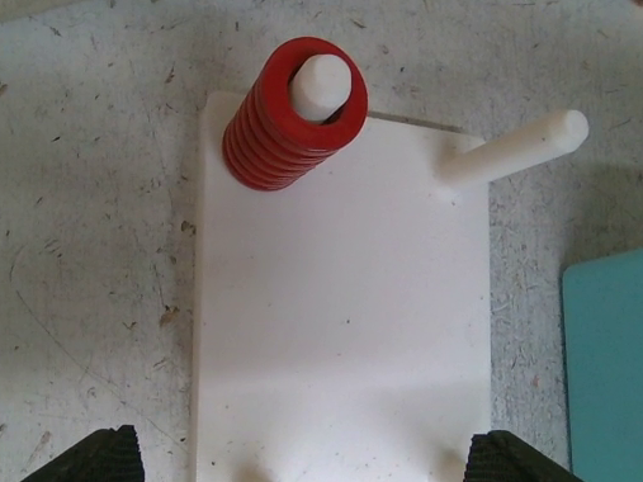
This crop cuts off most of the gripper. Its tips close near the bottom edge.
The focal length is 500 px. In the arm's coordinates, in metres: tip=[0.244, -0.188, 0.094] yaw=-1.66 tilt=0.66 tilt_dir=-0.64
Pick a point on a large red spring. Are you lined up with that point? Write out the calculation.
Large red spring: at (270, 146)
Going straight down, the gripper lands at: (226, 408)
Offset right in the picture: about 0.001 m
Offset up in the picture: about 0.074 m
Picture right, in the arm's axes = (cos(yaw), sin(yaw)) = (cos(-1.66), sin(-1.66)) = (-0.089, -0.996)
Picture up, in the arm's axes = (-sin(yaw), cos(yaw)) = (0.996, -0.089)
Move = offset right * picture right + offset up * picture up = 0.001 * (-0.089, -0.996) + 0.074 * (0.996, -0.089) = (0.074, -0.008) m
New position = tip + move = (0.244, -0.188) + (0.074, -0.008) = (0.318, -0.196) m
Distance to move = sqrt(0.074^2 + (-0.008)^2) = 0.074 m
Lined up (within 0.02 m)? 0.074 >= 0.02, so no
